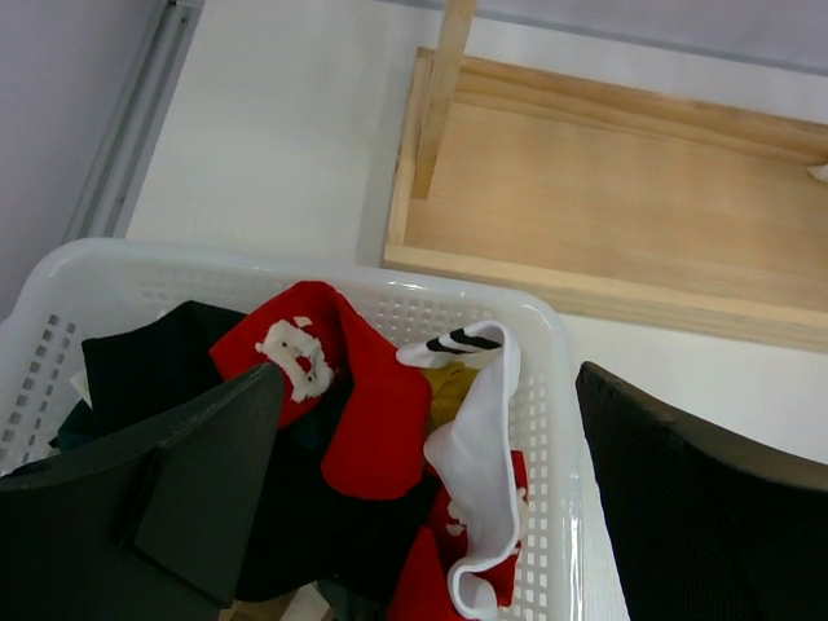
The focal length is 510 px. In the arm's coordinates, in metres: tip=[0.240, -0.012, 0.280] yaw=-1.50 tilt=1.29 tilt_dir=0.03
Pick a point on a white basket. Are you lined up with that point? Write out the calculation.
White basket: at (554, 388)
Where the gripper would land if lowered vertically: (388, 461)
Gap right in the picture: about 0.103 m
Gap up in the picture: about 0.044 m
Picture right, in the arm's axes = (cos(yaw), sin(yaw)) = (cos(-1.50), sin(-1.50)) = (0.071, -0.997)
Picture up, in the arm's axes = (-sin(yaw), cos(yaw)) = (0.997, 0.071)
Move = gap right * picture right + gap up * picture up = 0.103 * (0.071, -0.997) + 0.044 * (0.997, 0.071) = (0.051, -0.100) m
Goal = tip + move = (0.240, -0.012) + (0.051, -0.100) = (0.291, -0.112) m
Length of the move = sqrt(0.051^2 + (-0.100)^2) = 0.112 m
Lined up (within 0.02 m)? 0.112 >= 0.02, so no
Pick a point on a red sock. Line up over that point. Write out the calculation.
Red sock: at (375, 414)
Where the gripper would land if lowered vertically: (388, 461)
Gap right in the picture: about -0.010 m
Gap up in the picture: about 0.025 m
Picture right, in the arm's axes = (cos(yaw), sin(yaw)) = (cos(-1.50), sin(-1.50)) = (0.071, -0.997)
Picture up, in the arm's axes = (-sin(yaw), cos(yaw)) = (0.997, 0.071)
Move = gap right * picture right + gap up * picture up = -0.010 * (0.071, -0.997) + 0.025 * (0.997, 0.071) = (0.024, 0.012) m
Goal = tip + move = (0.240, -0.012) + (0.024, 0.012) = (0.264, 0.000) m
Length of the move = sqrt(0.024^2 + 0.012^2) = 0.027 m
Lined up to begin with (within 0.02 m)? 0.027 >= 0.02, so no
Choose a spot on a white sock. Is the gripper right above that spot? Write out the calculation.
White sock: at (485, 440)
Where the gripper would land if lowered vertically: (388, 461)
Gap right in the picture: about 0.055 m
Gap up in the picture: about 0.008 m
Picture right, in the arm's axes = (cos(yaw), sin(yaw)) = (cos(-1.50), sin(-1.50)) = (0.071, -0.997)
Picture up, in the arm's axes = (-sin(yaw), cos(yaw)) = (0.997, 0.071)
Move = gap right * picture right + gap up * picture up = 0.055 * (0.071, -0.997) + 0.008 * (0.997, 0.071) = (0.012, -0.054) m
Goal = tip + move = (0.240, -0.012) + (0.012, -0.054) = (0.252, -0.066) m
Length of the move = sqrt(0.012^2 + (-0.054)^2) = 0.055 m
Lined up (within 0.02 m)? 0.055 >= 0.02, so no
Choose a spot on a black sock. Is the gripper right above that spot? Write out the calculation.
Black sock: at (155, 369)
Where the gripper would land if lowered vertically: (388, 461)
Gap right in the picture: about -0.153 m
Gap up in the picture: about 0.053 m
Picture right, in the arm's axes = (cos(yaw), sin(yaw)) = (cos(-1.50), sin(-1.50)) = (0.071, -0.997)
Picture up, in the arm's axes = (-sin(yaw), cos(yaw)) = (0.997, 0.071)
Move = gap right * picture right + gap up * picture up = -0.153 * (0.071, -0.997) + 0.053 * (0.997, 0.071) = (0.042, 0.156) m
Goal = tip + move = (0.240, -0.012) + (0.042, 0.156) = (0.282, 0.144) m
Length of the move = sqrt(0.042^2 + 0.156^2) = 0.162 m
Lined up (within 0.02 m)? 0.162 >= 0.02, so no
